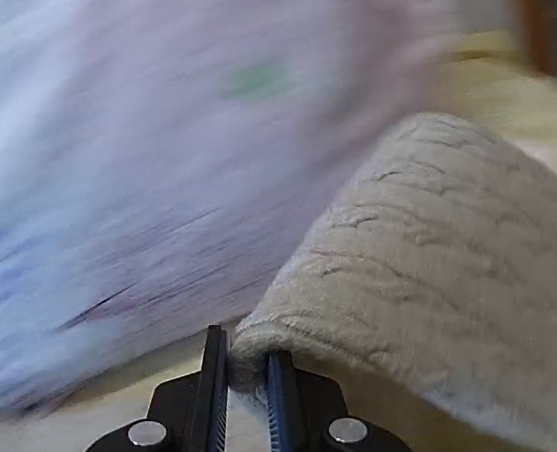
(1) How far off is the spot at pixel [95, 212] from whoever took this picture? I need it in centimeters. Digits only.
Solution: 23.2
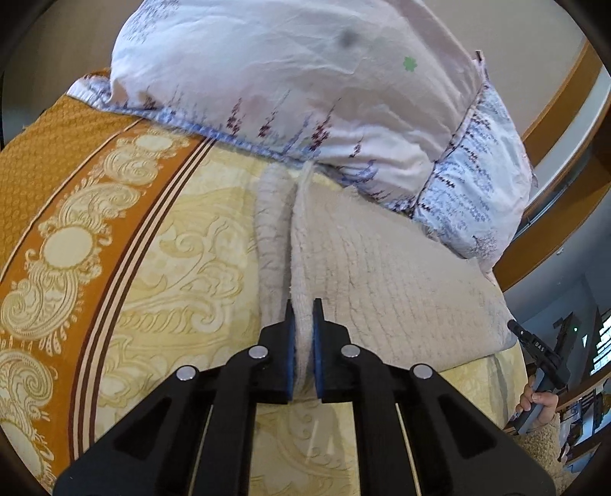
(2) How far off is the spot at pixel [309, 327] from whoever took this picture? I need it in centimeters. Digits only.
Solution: 10.4
